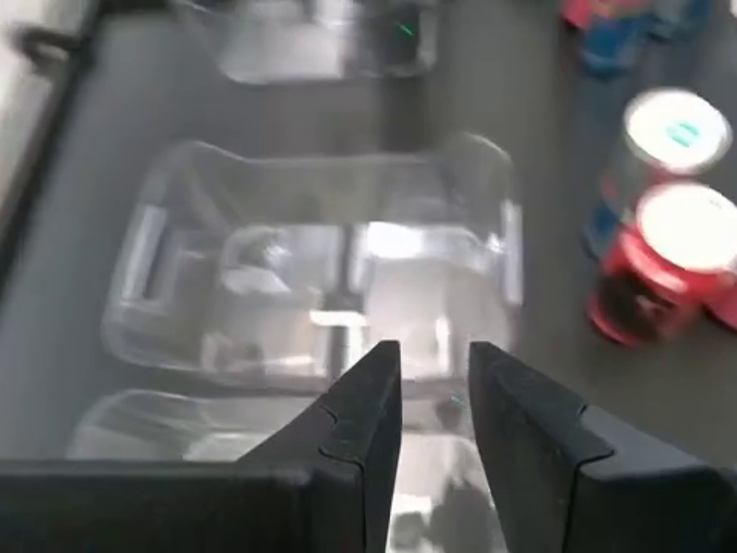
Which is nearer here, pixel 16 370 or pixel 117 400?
pixel 117 400

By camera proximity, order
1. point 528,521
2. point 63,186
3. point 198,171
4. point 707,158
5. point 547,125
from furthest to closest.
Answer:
point 63,186 → point 547,125 → point 198,171 → point 707,158 → point 528,521

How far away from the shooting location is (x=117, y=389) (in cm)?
41.7

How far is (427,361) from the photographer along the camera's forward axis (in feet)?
1.240

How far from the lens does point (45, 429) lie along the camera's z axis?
0.412m

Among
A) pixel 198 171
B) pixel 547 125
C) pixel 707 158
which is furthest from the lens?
pixel 547 125

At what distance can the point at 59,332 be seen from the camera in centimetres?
45.3

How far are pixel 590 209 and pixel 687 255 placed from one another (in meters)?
0.159

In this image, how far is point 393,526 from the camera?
333 mm

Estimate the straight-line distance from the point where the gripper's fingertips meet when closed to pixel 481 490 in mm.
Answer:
262

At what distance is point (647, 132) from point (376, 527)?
28.7 centimetres

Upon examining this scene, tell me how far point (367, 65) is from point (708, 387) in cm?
42.8

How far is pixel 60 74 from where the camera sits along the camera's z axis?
602mm

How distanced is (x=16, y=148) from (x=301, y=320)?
402 mm

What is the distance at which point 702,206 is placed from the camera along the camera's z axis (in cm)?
26.5

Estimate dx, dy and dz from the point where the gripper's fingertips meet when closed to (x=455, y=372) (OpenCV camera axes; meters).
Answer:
(0.050, 0.052, 0.262)

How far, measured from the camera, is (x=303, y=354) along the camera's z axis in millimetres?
398

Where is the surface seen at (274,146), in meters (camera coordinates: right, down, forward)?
(-0.092, -0.128, 0.497)

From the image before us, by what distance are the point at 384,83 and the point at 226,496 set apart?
51.8cm

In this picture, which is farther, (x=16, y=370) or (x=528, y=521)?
(x=16, y=370)

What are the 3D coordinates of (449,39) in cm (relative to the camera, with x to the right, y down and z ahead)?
(8.5, -24.9, 51.9)

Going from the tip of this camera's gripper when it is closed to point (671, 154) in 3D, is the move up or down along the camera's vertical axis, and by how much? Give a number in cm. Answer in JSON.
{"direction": "up", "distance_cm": 8.9}

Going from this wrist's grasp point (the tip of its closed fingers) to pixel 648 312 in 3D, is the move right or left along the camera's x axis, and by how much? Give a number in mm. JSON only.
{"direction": "right", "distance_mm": 159}

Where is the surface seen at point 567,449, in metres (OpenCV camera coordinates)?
(0.025, 0.022, 0.062)

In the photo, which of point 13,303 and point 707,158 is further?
point 13,303

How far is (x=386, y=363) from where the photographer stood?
94mm

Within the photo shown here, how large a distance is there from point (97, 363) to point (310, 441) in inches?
17.10
